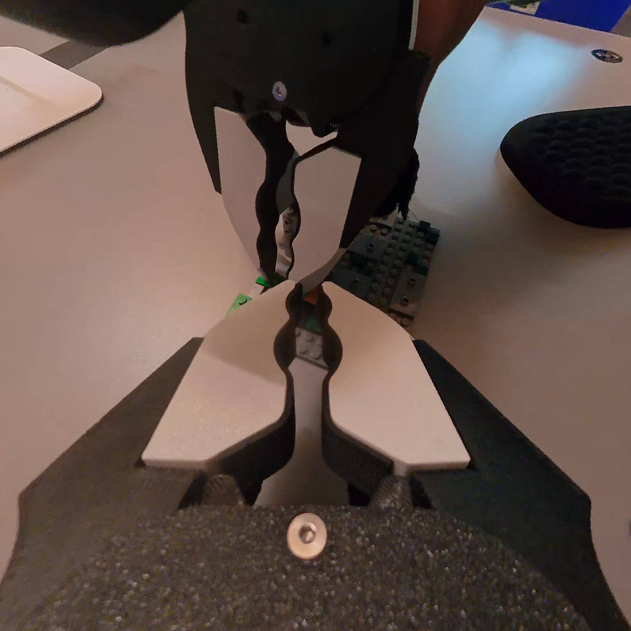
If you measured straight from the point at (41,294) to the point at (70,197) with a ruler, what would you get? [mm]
86 millimetres.

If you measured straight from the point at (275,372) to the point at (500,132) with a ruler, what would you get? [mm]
341 millimetres.

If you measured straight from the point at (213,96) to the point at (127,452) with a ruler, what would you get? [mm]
131 millimetres.

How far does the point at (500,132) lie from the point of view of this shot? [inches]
12.0 inches.

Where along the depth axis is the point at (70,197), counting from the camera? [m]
0.238 metres.

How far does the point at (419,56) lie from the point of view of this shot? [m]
0.094 metres.

